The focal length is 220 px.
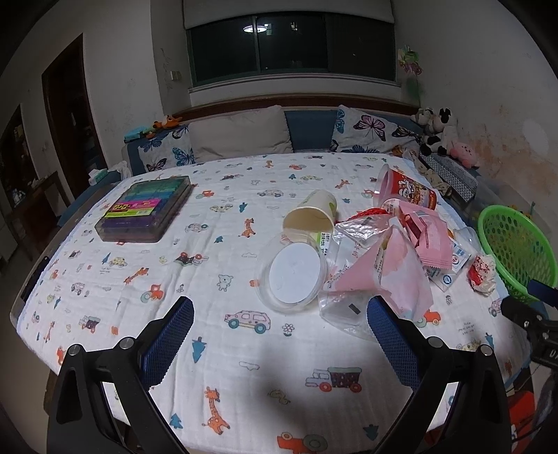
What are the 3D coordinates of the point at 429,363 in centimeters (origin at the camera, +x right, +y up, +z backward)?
(5.4, -4.5, -5.2)

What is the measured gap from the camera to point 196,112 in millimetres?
1388

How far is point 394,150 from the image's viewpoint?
108.5cm

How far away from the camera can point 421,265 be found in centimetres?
16.8

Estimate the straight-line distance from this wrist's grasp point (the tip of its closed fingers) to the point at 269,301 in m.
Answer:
0.131

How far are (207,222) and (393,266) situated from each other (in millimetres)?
329

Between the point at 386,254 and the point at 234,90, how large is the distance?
2053mm

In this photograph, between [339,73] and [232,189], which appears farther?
[339,73]

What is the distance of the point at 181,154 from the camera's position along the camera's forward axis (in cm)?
119.0

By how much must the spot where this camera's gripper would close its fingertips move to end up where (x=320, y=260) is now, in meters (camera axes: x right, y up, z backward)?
(0.047, 0.010, -0.100)

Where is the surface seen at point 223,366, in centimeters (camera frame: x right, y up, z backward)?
(-5.8, -13.5, -19.2)

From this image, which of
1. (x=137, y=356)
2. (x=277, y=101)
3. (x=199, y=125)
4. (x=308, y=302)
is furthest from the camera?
(x=277, y=101)

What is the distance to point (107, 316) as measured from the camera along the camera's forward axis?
232 millimetres

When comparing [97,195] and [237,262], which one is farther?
[97,195]

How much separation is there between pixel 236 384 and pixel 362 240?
200 millimetres

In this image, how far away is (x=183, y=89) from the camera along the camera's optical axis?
58.26 inches

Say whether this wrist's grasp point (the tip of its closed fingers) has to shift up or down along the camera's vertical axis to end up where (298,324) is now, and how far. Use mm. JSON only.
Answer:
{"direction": "down", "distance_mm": 63}

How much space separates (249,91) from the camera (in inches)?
64.15

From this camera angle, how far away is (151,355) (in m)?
0.062

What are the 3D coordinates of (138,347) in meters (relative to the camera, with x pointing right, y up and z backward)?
(-0.054, -0.042, -0.062)

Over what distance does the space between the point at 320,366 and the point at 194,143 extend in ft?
4.287

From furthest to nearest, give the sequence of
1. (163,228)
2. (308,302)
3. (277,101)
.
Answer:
(277,101) > (163,228) > (308,302)

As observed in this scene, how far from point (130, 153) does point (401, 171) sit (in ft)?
5.614

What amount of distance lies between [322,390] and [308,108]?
159.1 cm

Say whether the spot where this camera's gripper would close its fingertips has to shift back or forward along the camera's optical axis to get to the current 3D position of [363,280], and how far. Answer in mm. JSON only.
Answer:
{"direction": "forward", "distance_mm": 55}

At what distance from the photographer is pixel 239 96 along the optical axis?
1.660m

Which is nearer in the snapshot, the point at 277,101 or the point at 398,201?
the point at 398,201
